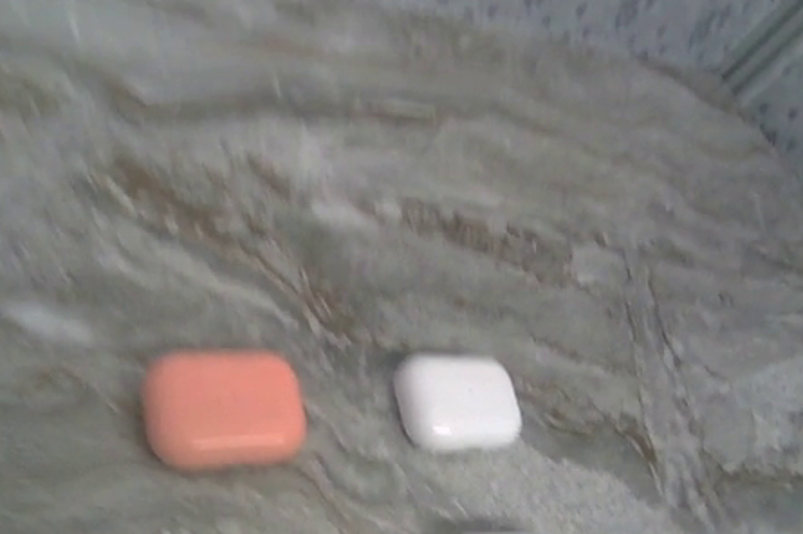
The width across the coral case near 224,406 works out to 5.8 cm.
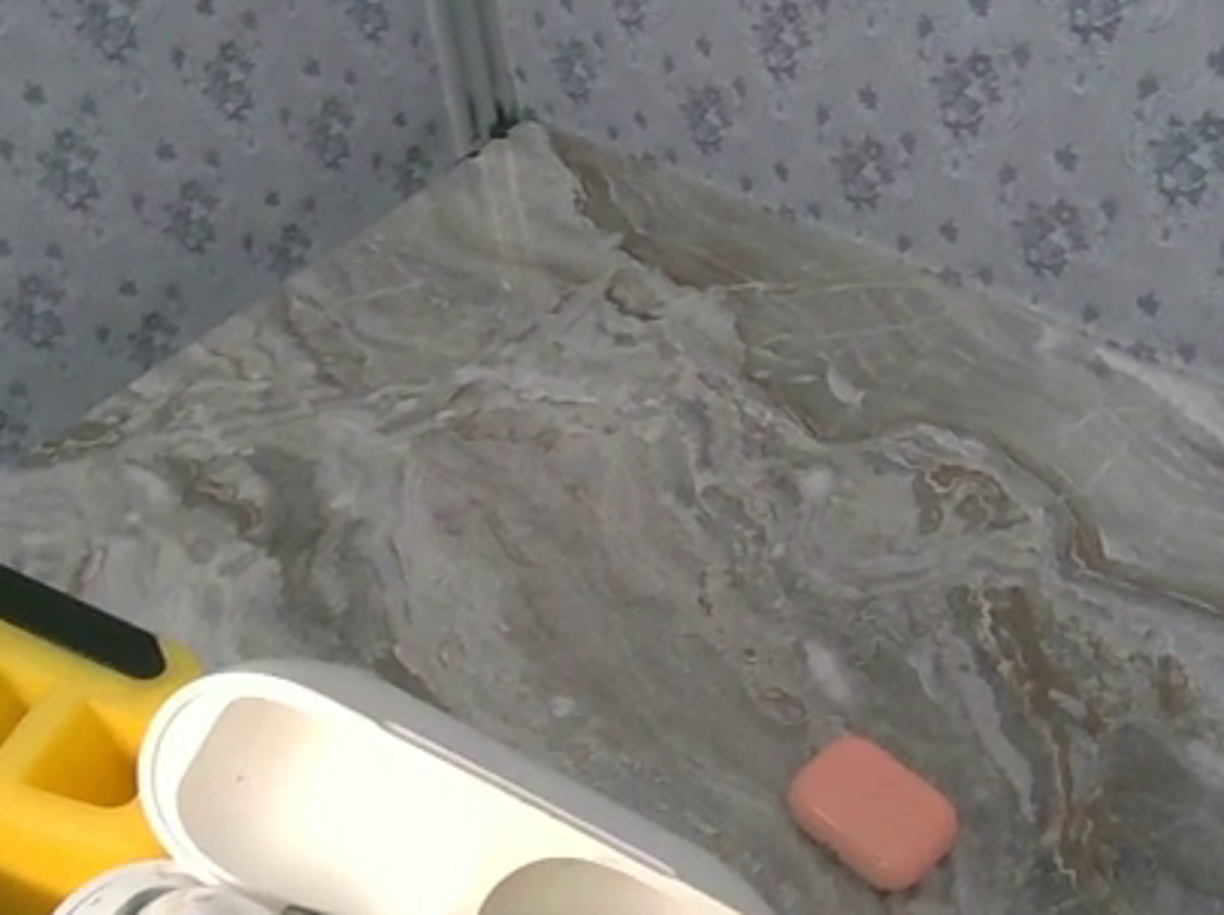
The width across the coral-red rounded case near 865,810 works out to 4.3 cm.
